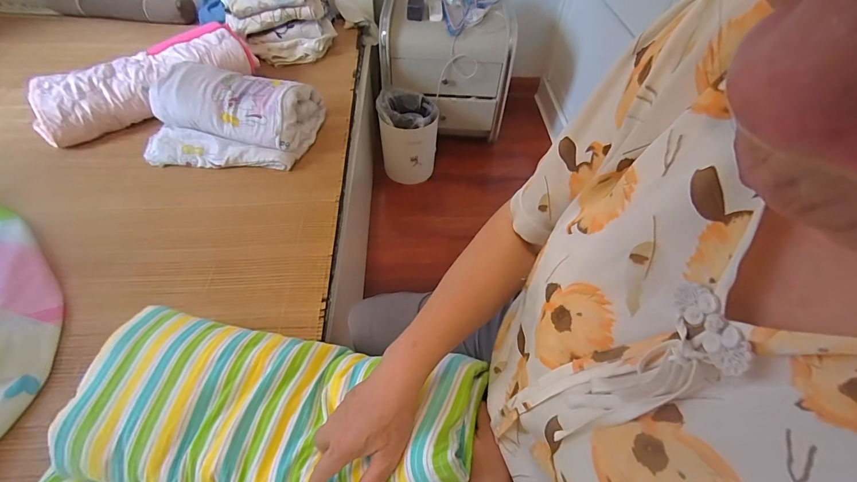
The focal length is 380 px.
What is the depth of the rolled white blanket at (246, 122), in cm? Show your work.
Opposite edges: (149, 106), (326, 113)
Real size ≈ 42.5 cm
Size in pixels = √((326 - 149)² + (113 - 106)²) = 177 px
Distance from the camera = focal length × real size / size in pixels = 380 × 42.5 / 177 = 91.2 cm
